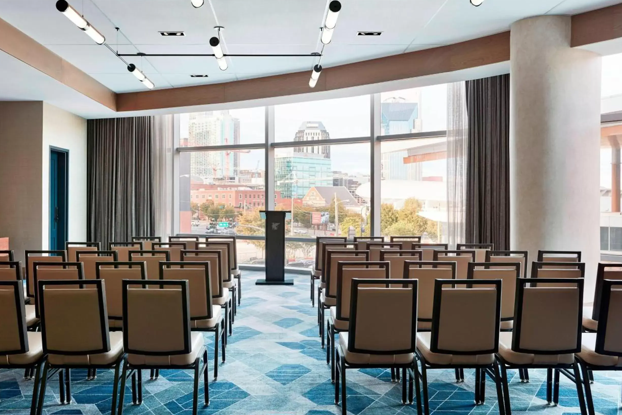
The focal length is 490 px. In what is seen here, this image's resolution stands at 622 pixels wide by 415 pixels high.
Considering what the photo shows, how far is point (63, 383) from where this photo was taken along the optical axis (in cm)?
326

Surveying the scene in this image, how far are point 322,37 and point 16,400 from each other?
14.3 feet

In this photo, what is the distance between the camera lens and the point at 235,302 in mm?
5909

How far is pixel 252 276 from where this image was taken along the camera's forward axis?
968 centimetres

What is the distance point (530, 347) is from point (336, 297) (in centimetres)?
140

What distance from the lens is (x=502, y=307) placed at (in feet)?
12.7

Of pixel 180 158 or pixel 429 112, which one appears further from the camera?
pixel 180 158

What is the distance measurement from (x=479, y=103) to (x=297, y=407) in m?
6.16

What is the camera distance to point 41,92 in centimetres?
774

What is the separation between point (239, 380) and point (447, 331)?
68.4 inches

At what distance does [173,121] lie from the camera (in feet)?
35.7

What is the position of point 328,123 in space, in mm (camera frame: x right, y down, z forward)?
(347, -1678, 9836)

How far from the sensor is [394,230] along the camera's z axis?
9.38 metres

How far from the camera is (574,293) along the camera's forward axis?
3.05m

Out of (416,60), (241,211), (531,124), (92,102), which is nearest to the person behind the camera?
(531,124)

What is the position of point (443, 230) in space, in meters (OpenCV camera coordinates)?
(2.32, 0.40, 8.73)

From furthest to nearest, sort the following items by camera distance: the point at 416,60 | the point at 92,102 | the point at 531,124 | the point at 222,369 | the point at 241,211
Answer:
1. the point at 241,211
2. the point at 92,102
3. the point at 416,60
4. the point at 531,124
5. the point at 222,369

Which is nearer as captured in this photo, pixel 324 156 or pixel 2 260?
pixel 2 260

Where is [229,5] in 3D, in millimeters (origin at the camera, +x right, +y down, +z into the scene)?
(-904, -2243, 5401)

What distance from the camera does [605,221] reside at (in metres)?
7.04

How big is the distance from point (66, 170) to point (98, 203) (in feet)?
3.66

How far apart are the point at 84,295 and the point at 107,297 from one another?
36.0 inches

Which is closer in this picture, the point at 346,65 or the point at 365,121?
the point at 346,65
